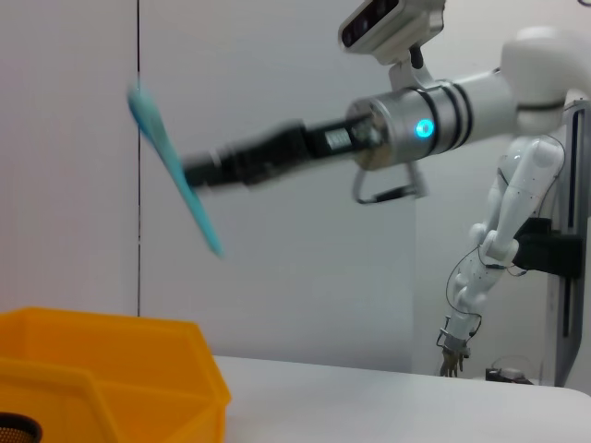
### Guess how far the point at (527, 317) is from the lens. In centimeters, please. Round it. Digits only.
219

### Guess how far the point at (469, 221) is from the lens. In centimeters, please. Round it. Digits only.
221

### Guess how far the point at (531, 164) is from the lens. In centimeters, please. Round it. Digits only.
172

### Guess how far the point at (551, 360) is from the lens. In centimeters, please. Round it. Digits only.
196

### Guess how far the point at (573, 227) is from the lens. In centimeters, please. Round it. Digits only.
186

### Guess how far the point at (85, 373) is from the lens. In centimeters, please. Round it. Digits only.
36

